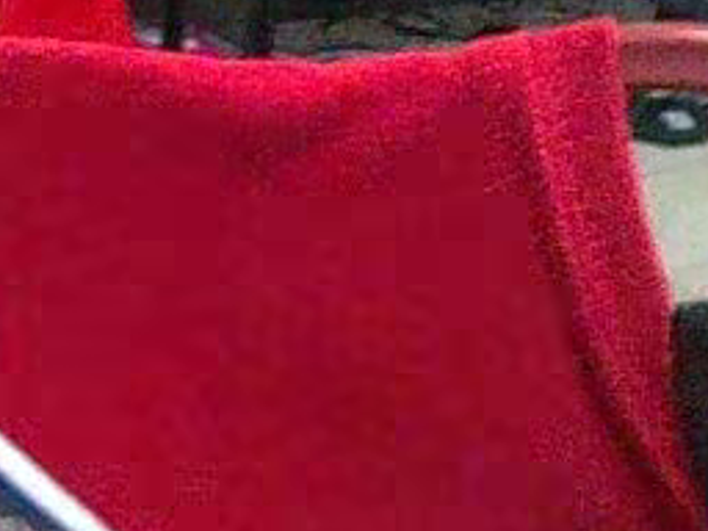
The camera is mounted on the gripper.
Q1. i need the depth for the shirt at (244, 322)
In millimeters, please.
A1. That's 158mm.

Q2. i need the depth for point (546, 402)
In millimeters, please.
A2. That's 140mm.

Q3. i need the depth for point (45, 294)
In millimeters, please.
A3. That's 172mm.

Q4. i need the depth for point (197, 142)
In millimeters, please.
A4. That's 147mm.

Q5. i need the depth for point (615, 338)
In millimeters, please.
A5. That's 132mm.

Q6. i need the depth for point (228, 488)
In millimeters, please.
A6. That's 174mm.

